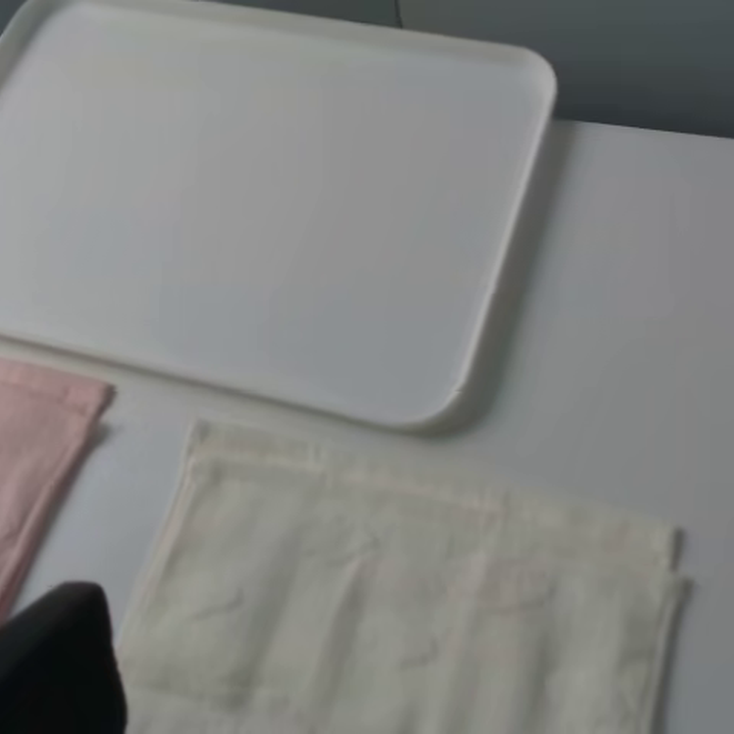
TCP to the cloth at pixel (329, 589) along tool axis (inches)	11.0
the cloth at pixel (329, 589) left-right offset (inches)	2.0 left
